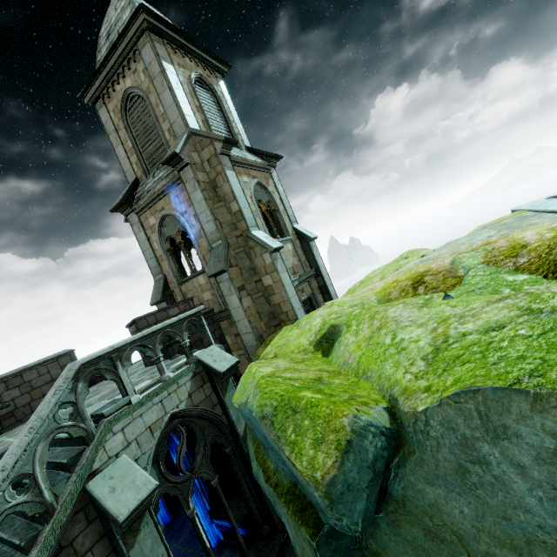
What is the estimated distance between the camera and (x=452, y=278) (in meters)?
5.65

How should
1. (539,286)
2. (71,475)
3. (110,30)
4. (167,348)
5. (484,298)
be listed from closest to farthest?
(539,286) < (484,298) < (71,475) < (167,348) < (110,30)

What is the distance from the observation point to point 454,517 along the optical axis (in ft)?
9.01

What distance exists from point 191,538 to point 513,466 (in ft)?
39.3

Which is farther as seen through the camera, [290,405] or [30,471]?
[30,471]

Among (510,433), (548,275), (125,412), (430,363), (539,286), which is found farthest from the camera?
(125,412)

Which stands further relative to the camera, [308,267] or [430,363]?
[308,267]

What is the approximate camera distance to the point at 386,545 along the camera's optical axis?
133 inches

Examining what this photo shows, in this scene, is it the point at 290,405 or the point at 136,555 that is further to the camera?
the point at 136,555

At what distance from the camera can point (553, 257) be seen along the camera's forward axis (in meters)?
4.53

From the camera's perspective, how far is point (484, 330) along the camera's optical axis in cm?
317

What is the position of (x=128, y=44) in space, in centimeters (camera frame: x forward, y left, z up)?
(1204, 649, 1010)

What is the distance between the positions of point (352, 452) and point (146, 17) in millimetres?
16266

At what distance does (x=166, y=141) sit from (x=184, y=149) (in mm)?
2142

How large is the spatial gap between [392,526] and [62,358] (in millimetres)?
11719

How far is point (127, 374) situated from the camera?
6133 millimetres

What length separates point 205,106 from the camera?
1340 cm

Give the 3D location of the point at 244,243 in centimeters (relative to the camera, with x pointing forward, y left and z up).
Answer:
(1166, 144, 148)

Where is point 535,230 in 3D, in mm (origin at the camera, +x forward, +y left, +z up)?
(5520, -5097, 957)

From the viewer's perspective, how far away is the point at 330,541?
3.48 metres

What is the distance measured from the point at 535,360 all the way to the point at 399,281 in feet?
15.5

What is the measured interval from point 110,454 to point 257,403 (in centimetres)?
341

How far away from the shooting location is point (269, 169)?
14688 millimetres
